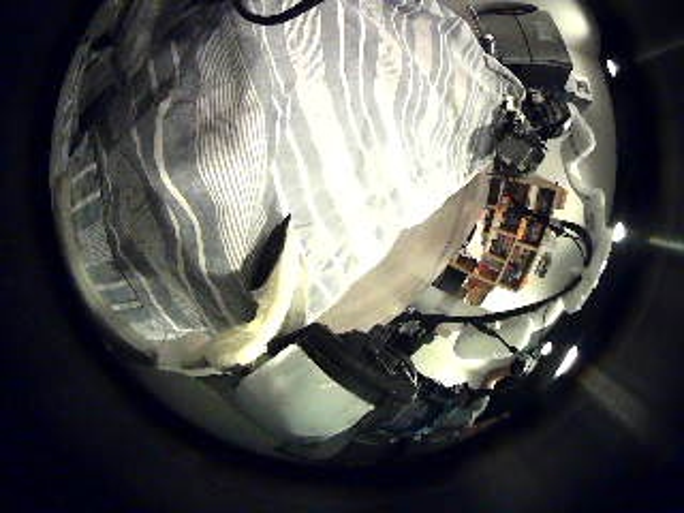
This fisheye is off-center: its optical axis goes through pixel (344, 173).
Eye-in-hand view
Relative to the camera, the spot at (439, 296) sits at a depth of 358 mm.
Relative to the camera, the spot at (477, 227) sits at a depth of 1281 mm.
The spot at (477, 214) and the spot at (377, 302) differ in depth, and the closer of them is the spot at (377, 302).
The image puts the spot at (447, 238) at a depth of 309 mm.
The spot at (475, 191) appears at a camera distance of 408 mm.
